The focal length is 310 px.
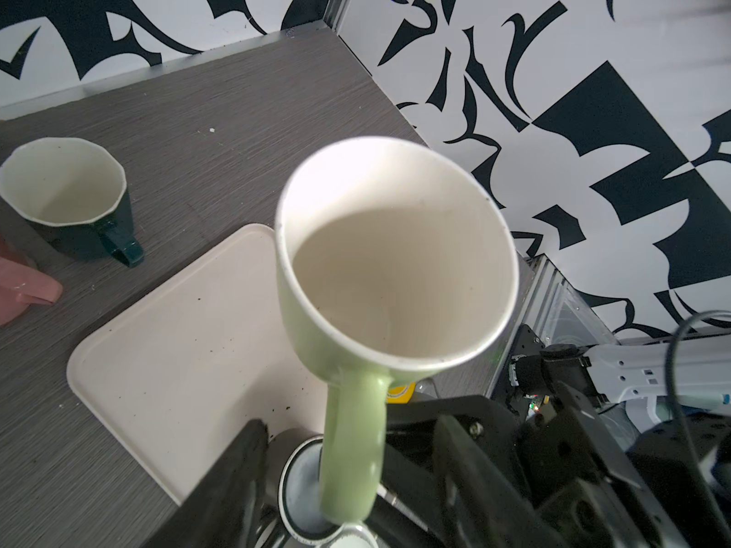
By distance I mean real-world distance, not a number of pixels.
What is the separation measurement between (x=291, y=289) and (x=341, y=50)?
73.9 centimetres

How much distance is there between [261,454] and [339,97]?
0.644 m

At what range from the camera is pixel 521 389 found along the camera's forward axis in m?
0.554

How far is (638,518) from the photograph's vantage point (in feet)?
0.351

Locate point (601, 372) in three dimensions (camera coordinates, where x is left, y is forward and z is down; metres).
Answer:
(-0.322, 0.447, 0.126)

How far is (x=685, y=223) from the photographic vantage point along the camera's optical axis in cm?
57.8

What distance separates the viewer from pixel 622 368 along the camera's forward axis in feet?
1.398

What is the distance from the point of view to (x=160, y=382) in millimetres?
327

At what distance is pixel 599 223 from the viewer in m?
0.655

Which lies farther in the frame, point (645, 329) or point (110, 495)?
point (645, 329)

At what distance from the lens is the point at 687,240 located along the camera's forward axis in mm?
592

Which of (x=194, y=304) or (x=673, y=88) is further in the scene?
(x=673, y=88)

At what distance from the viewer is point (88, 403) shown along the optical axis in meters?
0.286

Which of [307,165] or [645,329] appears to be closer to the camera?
[307,165]

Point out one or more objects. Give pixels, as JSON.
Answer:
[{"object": "dark green mug", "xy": [64, 199]}]

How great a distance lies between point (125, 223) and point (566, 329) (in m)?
0.812

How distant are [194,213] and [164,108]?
0.166 meters

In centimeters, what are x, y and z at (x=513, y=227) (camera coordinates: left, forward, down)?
(-35.8, 76.7, -10.7)
